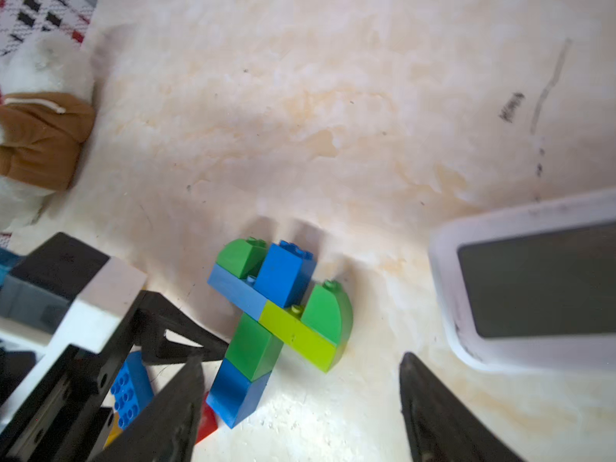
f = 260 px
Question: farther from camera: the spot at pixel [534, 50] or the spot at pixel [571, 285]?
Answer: The spot at pixel [534, 50].

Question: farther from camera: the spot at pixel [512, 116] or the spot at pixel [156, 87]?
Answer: The spot at pixel [156, 87].

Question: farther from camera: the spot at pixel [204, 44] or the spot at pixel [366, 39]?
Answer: The spot at pixel [204, 44].

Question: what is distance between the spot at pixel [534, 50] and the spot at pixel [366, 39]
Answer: 12.8 centimetres.

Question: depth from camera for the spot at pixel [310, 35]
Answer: 27.2 centimetres.

